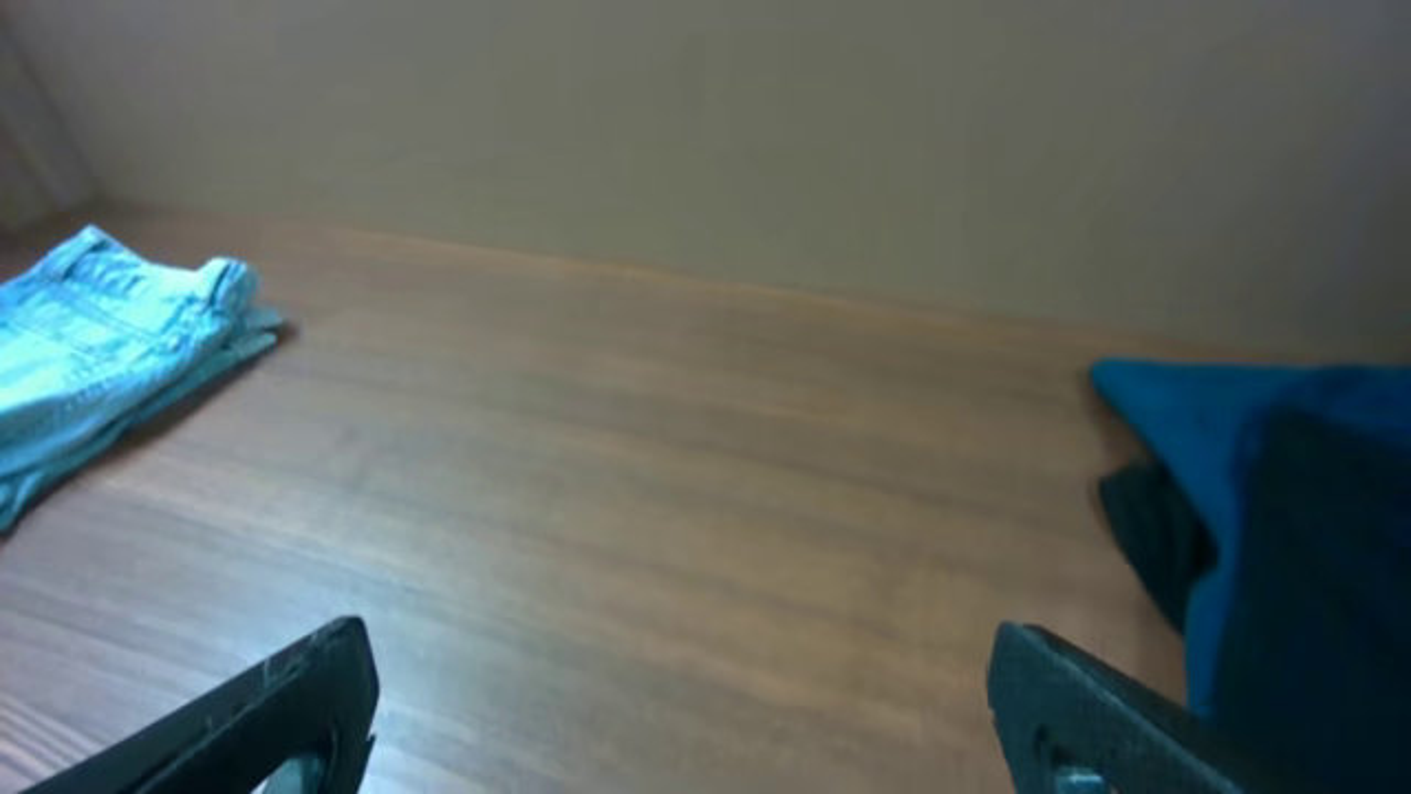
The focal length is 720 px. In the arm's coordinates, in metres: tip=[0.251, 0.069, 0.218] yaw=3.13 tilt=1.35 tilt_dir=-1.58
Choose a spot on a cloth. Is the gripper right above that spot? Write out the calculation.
Cloth: at (1315, 649)
Spot straight below the gripper: below the image
Gap right in the image ≈ 0.265 m
Gap up in the image ≈ 0.127 m
Image right, in the arm's axes = (cos(yaw), sin(yaw)) = (cos(3.13), sin(3.13)) = (-1.000, 0.012)
Image up, in the arm's axes = (-sin(yaw), cos(yaw)) = (-0.012, -1.000)
Move = gap right × image right + gap up × image up = 0.265 × (-1.000, 0.012) + 0.127 × (-0.012, -1.000) = (-0.267, -0.124) m
New position = tip + move = (0.251, 0.069) + (-0.267, -0.124) = (-0.016, -0.055) m
Length of the move = √((-0.267)² + (-0.124)²) = 0.294 m
Lined up (within 0.02 m)? 0.294 ≥ 0.02, so no
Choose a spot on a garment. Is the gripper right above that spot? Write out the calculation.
Garment: at (1154, 519)
Spot straight below the gripper: below the image
Gap right in the image ≈ 0.248 m
Gap up in the image ≈ 0.222 m
Image right, in the arm's axes = (cos(yaw), sin(yaw)) = (cos(3.13), sin(3.13)) = (-1.000, 0.012)
Image up, in the arm's axes = (-sin(yaw), cos(yaw)) = (-0.012, -1.000)
Move = gap right × image right + gap up × image up = 0.248 × (-1.000, 0.012) + 0.222 × (-0.012, -1.000) = (-0.251, -0.219) m
New position = tip + move = (0.251, 0.069) + (-0.251, -0.219) = (0.000, -0.150) m
Length of the move = √((-0.251)² + (-0.219)²) = 0.333 m
Lined up (within 0.02 m)? 0.333 ≥ 0.02, so no
